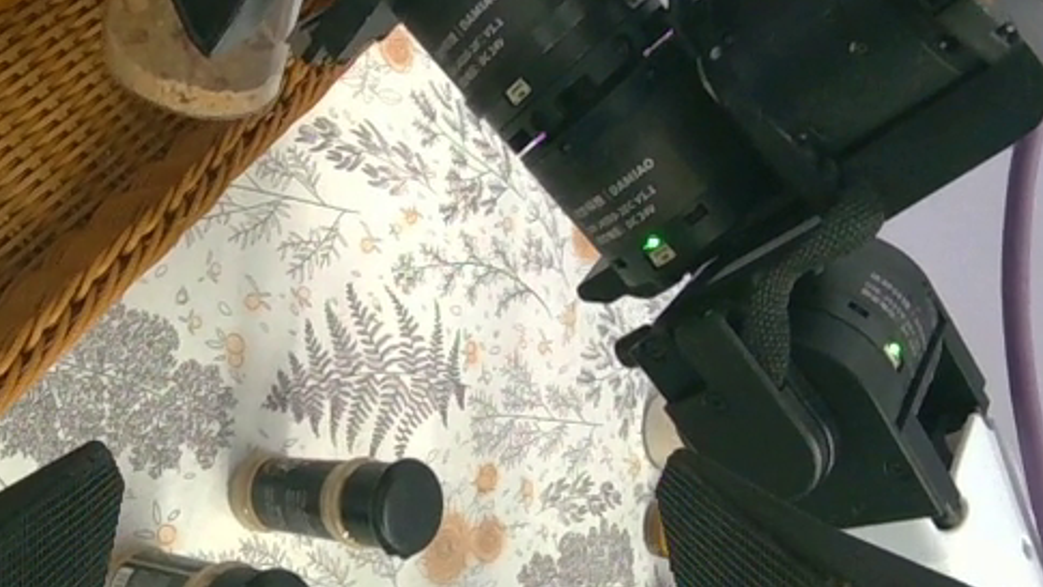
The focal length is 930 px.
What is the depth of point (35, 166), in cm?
37.5
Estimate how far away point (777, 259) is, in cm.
22.5
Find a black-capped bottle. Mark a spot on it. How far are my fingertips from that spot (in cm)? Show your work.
Where the fingertips would meet: at (390, 460), depth: about 14.9 cm
Black-capped bottle: at (364, 504), depth: about 38.1 cm
Ahead = object depth - fingertip depth = 38.1 - 14.9 = 23.2 cm
Right of the fingertips: about -1.4 cm
Down from the fingertips: about 4.7 cm
Total distance = sqrt(ahead^2 + right^2 + down^2) = sqrt(23.2^2 + (-1.4)^2 + 4.7^2) = 23.7 cm
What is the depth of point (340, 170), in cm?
51.0
